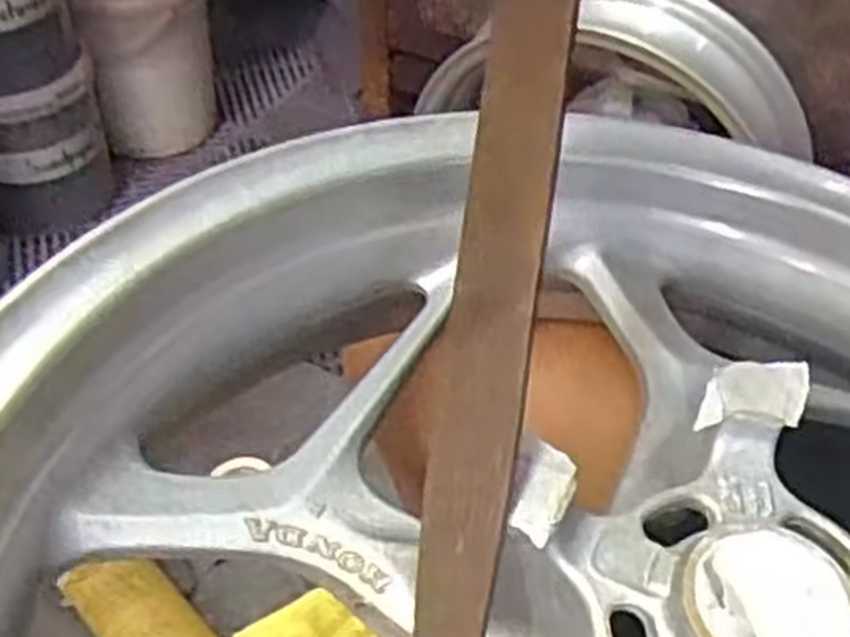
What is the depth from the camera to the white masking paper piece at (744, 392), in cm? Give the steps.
Edge pixels: (703, 396), (808, 394)
True span parallel to the image plane ≈ 2.7 cm
Apparent span = sqrt((808 - 703)^2 + (396 - 394)^2) = 105 px
Focal length ≈ 1050 px
Depth = focal length * true span / apparent span = 1050 * 2.7 / 105 = 27.0 cm
